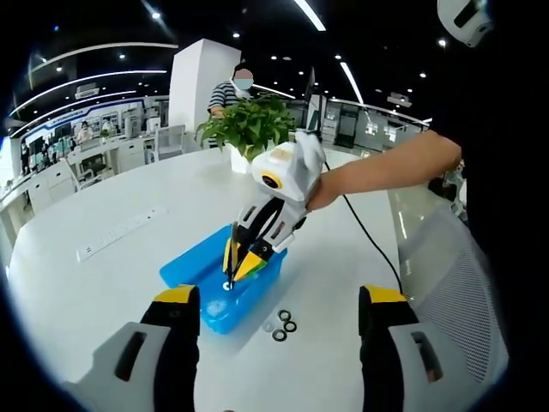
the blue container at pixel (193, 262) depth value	0.26 m
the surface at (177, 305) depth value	0.07 m
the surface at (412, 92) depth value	3.17 m
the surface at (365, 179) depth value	0.26 m
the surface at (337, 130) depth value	5.59 m
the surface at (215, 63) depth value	2.50 m
